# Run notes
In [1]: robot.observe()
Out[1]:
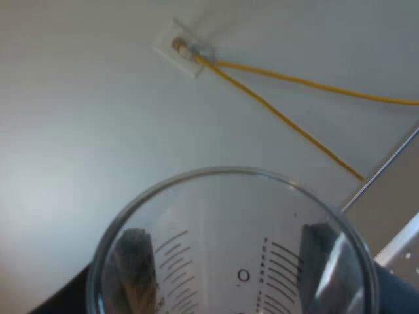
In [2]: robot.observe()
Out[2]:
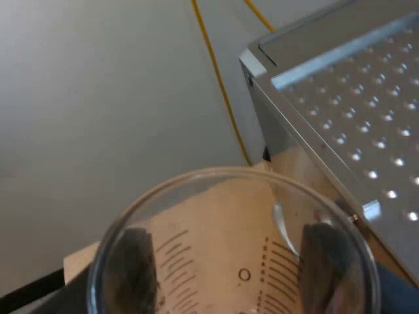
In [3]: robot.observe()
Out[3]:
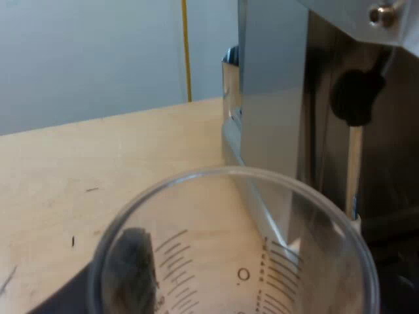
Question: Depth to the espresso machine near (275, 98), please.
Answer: Around 0.274 m.

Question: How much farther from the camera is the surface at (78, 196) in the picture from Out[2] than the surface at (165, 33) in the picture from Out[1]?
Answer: 0.308 m.

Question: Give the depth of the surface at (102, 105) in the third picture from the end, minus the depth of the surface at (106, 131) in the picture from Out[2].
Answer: -0.167 m.

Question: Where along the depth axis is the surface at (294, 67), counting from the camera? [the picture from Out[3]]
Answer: Around 0.236 m.

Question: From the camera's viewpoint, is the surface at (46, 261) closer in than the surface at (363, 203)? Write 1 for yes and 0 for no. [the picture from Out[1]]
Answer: 0

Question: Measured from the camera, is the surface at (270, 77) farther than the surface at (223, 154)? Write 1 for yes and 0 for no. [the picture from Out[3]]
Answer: 0

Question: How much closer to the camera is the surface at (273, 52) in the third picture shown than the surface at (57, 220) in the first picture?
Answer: 0.745 m.

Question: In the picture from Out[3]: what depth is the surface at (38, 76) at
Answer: Around 0.928 m.

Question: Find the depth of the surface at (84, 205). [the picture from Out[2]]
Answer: Around 1.230 m.

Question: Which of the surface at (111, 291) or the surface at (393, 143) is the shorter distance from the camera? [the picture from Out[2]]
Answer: The surface at (111, 291).

